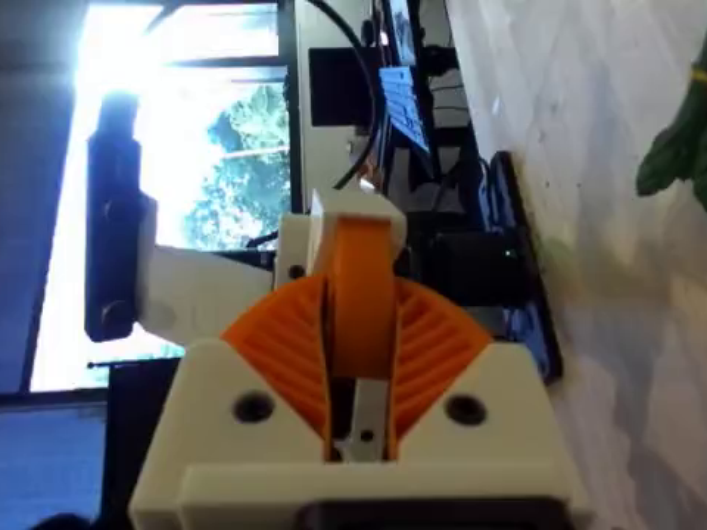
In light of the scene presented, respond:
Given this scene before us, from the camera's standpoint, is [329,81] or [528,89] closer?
[528,89]

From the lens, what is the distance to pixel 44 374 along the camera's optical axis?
1754 millimetres

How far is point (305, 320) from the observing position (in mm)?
142

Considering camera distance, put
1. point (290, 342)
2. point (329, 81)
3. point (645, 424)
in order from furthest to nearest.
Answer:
point (329, 81)
point (645, 424)
point (290, 342)

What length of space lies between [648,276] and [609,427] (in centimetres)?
10.3

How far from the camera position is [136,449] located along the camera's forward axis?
1.43 m

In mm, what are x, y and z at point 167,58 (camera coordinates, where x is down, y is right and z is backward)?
(-829, -745, -2129)

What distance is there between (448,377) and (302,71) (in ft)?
7.06

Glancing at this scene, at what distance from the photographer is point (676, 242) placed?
25.1 cm

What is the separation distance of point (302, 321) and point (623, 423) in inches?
9.66

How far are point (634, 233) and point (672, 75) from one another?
0.260ft

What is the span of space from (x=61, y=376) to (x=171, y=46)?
4.357 feet

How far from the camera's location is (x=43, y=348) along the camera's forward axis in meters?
1.77

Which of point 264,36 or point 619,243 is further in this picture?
point 264,36

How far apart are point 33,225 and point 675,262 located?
6.702 feet

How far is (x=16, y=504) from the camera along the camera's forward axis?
5.392 ft

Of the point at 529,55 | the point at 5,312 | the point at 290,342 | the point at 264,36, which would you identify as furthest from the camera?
the point at 264,36

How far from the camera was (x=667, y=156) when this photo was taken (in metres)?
0.21

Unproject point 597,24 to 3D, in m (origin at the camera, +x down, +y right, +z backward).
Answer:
(-0.136, 0.137, -0.303)

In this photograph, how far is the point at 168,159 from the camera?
219.4 cm

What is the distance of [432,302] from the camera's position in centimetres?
15.1

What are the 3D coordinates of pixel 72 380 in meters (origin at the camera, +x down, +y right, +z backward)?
(0.380, -0.922, -1.758)

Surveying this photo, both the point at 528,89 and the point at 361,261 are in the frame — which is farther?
the point at 528,89
